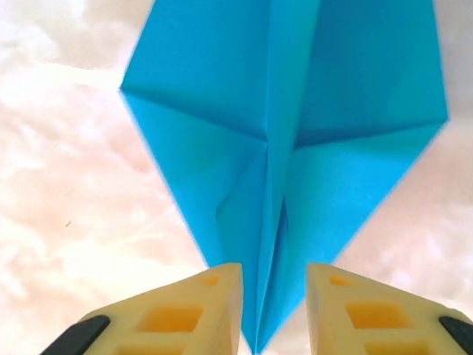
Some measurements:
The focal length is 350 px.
wrist camera: gripper needs up or down to point at the cyan-blue paper at (x=282, y=87)? Use a full sentence.
=> Aiming the end effector at the cyan-blue paper at (x=282, y=87) requires, in the camera image, a move up.
How far laterally do the gripper fingers have to travel to be aligned with the cyan-blue paper at (x=282, y=87)? Use a full sentence.
=> The left/right displacement of the cyan-blue paper at (x=282, y=87) relative to the tool tip is 0.3 cm to the right.
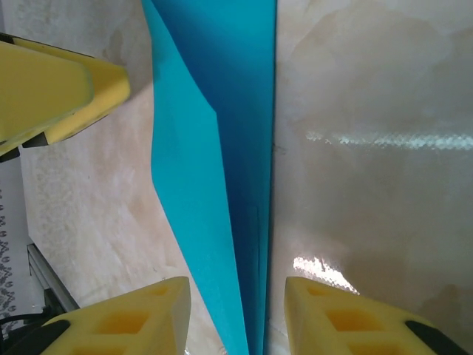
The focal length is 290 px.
wrist camera: gripper needs up or down to point at the cyan-blue paper at (x=214, y=44)? Use a full sentence.
=> Aiming the end effector at the cyan-blue paper at (x=214, y=44) requires, in the camera image, a move up.
How far laterally do the gripper fingers have to travel to be aligned with the cyan-blue paper at (x=214, y=44)? Use a full sentence.
=> The left/right displacement of the cyan-blue paper at (x=214, y=44) relative to the tool tip is 1.0 cm to the left.
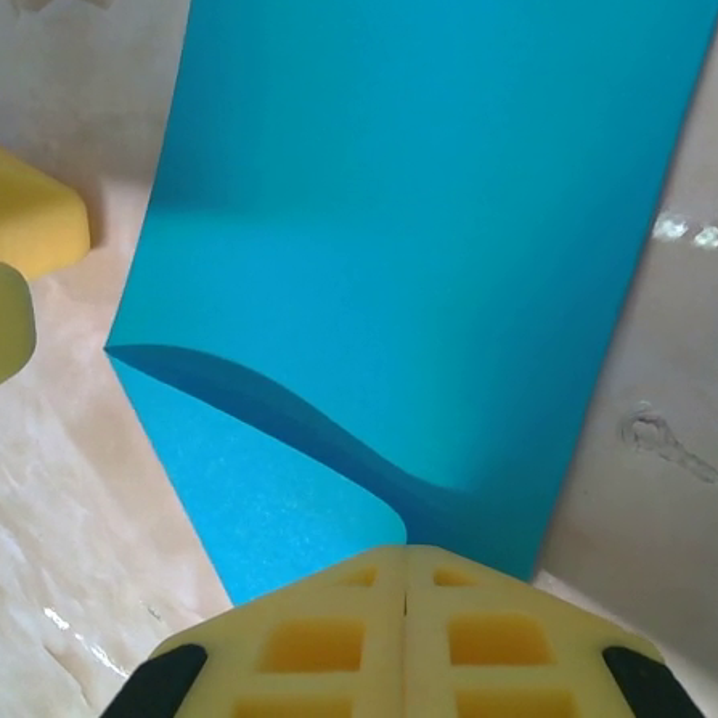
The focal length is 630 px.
wrist camera: gripper needs up or down to point at the cyan-blue paper at (x=421, y=138)? Use a full sentence.
=> Aiming the end effector at the cyan-blue paper at (x=421, y=138) requires, in the camera image, a move up.
How far laterally do the gripper fingers have to travel to be aligned with the cyan-blue paper at (x=421, y=138)? Use a full sentence.
=> The left/right displacement of the cyan-blue paper at (x=421, y=138) relative to the tool tip is 0.2 cm to the right.
